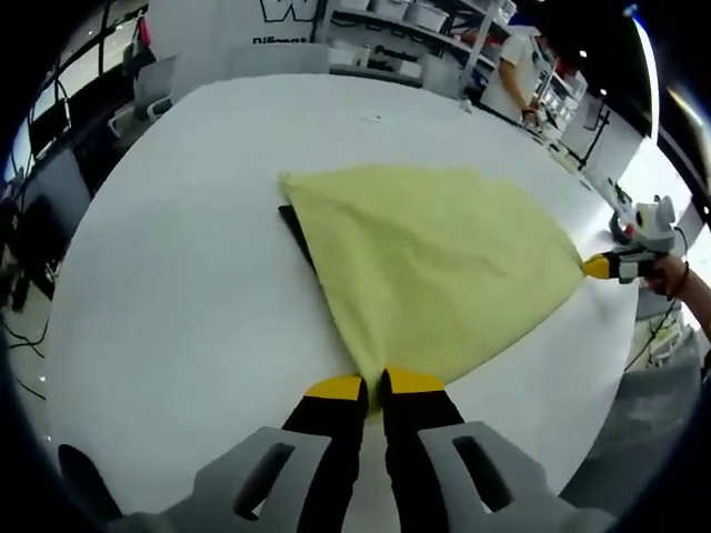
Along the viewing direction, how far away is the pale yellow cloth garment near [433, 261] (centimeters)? roughly 17.0 centimeters
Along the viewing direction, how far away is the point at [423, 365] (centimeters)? roughly 12.5 centimeters
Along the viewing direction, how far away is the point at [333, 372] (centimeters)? roughly 12.1 centimeters
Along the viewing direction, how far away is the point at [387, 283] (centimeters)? roughly 15.2 centimeters
